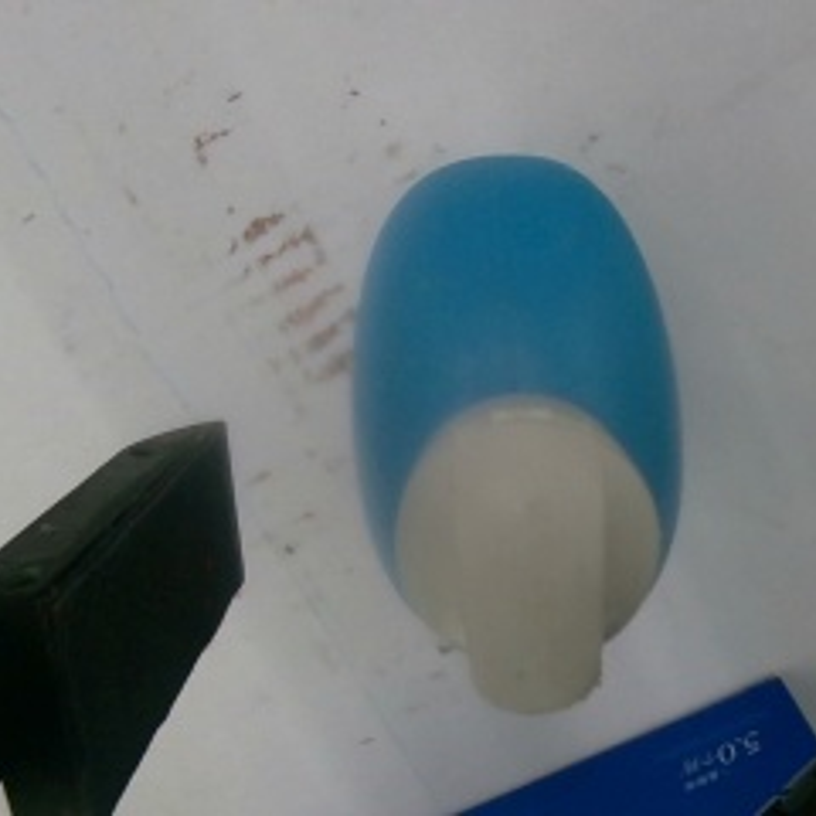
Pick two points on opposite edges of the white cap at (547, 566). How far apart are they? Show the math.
Physical size ≈ 3.1 cm
Edge pixels: (442, 433), (605, 639)
Apparent size = sqrt((605 - 442)^2 + (639 - 433)^2) = 263 px
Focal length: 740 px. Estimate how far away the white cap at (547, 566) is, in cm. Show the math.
Distance from the camera = focal length * physical size / apparent size = 740 * 3.1 / 263 = 8.7 cm
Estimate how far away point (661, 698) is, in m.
0.309
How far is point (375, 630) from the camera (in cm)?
30.2
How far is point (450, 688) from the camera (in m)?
0.309
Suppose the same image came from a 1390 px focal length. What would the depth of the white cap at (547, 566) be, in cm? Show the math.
Distance from the camera = focal length * physical size / apparent size = 1390 * 3.1 / 263 = 16.4 cm
